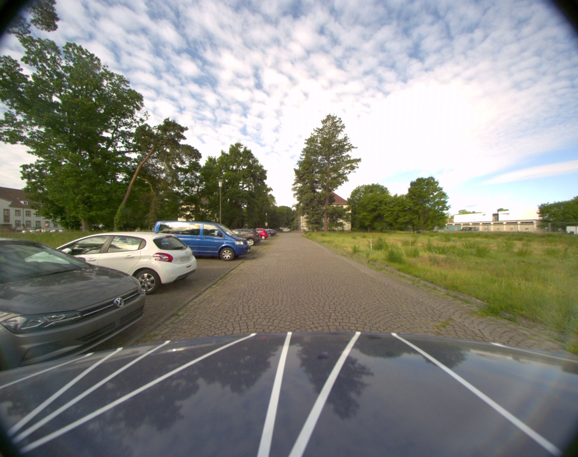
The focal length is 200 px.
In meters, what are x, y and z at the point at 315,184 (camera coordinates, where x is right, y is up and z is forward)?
(6.34, 11.35, 50.00)

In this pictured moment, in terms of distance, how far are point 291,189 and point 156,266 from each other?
5164 centimetres

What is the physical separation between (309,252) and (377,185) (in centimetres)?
6692

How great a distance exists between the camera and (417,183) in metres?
40.5

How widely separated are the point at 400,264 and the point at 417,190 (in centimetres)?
3750

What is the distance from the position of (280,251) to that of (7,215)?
363 ft

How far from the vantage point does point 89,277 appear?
3277 mm

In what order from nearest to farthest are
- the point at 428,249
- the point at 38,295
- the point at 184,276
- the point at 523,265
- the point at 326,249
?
the point at 38,295 → the point at 184,276 → the point at 523,265 → the point at 428,249 → the point at 326,249

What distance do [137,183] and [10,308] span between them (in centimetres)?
4142

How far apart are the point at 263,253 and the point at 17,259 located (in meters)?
11.6

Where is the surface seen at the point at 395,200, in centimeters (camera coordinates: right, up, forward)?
(2615, 739, 5053)

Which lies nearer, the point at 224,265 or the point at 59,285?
the point at 59,285

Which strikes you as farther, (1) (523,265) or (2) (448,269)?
(1) (523,265)

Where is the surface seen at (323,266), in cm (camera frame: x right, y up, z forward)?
(149, -158, 904)

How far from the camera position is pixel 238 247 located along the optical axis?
10.1 meters

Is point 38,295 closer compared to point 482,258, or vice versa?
point 38,295

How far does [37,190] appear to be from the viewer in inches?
1842

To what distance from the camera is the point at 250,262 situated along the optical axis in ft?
35.5

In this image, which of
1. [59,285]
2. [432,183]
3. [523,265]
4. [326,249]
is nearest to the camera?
[59,285]

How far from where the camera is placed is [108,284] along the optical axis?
3210 mm

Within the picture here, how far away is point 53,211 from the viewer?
44.7 metres

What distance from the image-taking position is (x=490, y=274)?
652 cm

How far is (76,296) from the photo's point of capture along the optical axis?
8.64 ft
